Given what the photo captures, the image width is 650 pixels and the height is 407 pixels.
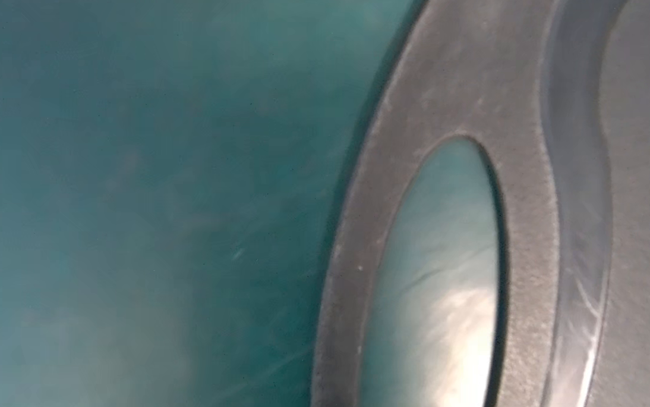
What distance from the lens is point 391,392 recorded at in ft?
0.297

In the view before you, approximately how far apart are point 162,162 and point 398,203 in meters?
0.047

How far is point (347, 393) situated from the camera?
0.089 m

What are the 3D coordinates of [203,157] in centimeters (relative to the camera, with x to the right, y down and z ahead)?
(-2.3, -0.8, 7.7)

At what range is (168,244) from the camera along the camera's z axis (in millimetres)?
79

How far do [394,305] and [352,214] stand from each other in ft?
0.073

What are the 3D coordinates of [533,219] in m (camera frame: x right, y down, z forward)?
(0.047, 0.004, 0.088)

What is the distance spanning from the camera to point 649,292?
9.3 centimetres

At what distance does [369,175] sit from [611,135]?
55mm

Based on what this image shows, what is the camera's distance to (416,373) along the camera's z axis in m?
0.091

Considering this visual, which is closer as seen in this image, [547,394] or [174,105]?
[174,105]

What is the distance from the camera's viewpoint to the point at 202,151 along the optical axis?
76mm

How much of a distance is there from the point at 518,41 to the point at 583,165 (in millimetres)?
30

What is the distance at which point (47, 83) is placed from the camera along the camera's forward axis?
2.97 inches

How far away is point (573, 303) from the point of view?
92mm

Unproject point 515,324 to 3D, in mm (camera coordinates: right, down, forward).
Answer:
(46, 27, 93)

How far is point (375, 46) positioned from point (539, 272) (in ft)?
0.198

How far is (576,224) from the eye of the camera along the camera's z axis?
89 mm

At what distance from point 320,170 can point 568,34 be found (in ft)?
0.189

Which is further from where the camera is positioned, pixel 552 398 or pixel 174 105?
pixel 552 398
